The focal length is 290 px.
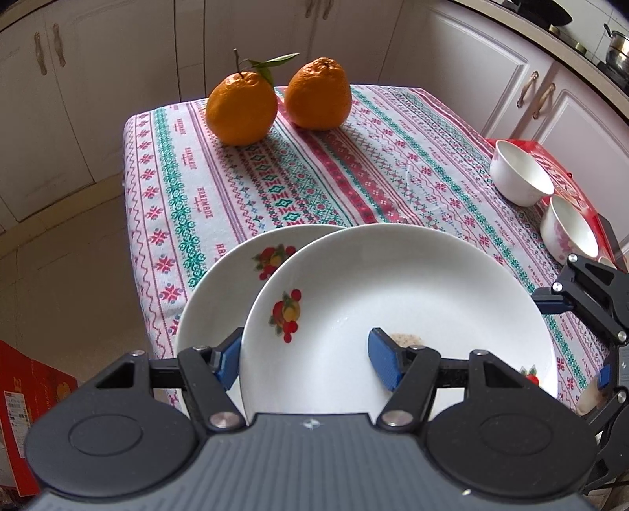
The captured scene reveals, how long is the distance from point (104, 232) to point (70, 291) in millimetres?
239

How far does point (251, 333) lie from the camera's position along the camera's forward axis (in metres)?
0.13

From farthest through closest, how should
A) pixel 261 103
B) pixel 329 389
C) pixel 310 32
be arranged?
pixel 310 32
pixel 261 103
pixel 329 389

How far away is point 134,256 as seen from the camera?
213 mm

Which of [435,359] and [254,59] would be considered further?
[254,59]

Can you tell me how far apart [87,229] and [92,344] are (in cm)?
43.0

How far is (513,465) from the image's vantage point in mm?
37

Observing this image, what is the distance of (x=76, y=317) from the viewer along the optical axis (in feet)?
2.21

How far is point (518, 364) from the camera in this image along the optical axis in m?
0.14

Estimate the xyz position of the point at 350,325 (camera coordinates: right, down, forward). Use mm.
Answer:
(21, 34, 160)

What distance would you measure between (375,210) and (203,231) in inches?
6.30

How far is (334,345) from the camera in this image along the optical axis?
6.04 inches

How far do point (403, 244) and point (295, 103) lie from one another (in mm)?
221

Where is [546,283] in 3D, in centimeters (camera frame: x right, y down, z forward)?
(28.7, 2.3, 27.3)

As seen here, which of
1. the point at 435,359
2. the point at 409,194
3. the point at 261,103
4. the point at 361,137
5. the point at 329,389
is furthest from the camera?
the point at 361,137

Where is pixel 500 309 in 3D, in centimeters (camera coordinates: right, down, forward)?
(11.9, 2.9, 15.6)

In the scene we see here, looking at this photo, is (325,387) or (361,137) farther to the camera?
(361,137)

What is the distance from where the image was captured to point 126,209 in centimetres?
23.9

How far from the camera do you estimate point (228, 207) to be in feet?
0.82

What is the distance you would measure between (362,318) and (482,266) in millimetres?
85

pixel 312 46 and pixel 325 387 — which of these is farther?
pixel 312 46

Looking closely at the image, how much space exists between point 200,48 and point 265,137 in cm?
66.0

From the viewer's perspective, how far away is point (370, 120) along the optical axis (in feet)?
1.24
